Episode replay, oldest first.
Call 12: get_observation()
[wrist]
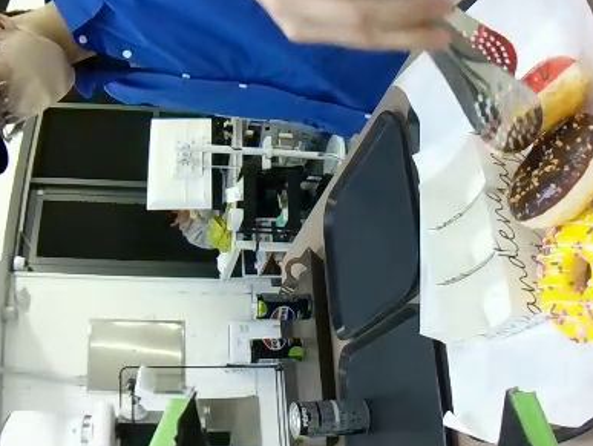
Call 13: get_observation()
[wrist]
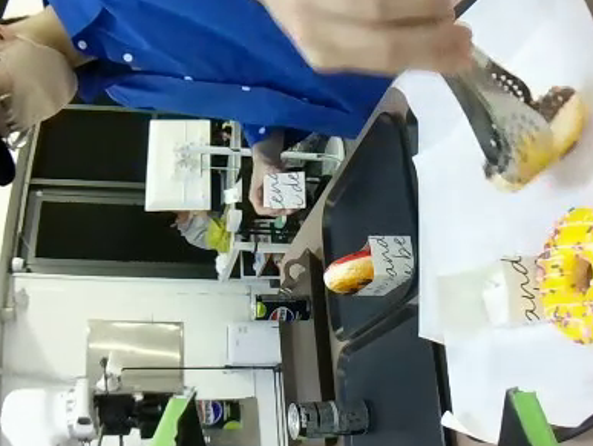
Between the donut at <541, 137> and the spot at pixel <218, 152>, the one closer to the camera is the donut at <541, 137>.
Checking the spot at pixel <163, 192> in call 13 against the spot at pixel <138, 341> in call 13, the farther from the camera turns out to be the spot at pixel <138, 341> in call 13.
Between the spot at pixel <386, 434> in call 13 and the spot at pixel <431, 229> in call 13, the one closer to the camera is the spot at pixel <431, 229> in call 13.
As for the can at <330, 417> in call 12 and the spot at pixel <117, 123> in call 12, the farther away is the spot at pixel <117, 123> in call 12.
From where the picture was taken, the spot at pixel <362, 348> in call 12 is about 81 cm away.
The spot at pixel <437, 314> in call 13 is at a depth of 51 cm.
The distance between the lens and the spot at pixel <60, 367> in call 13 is 272 cm.
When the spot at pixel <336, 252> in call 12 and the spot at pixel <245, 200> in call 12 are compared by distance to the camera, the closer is the spot at pixel <336, 252> in call 12.
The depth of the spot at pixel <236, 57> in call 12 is 80 cm.
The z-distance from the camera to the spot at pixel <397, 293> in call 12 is 70 cm.
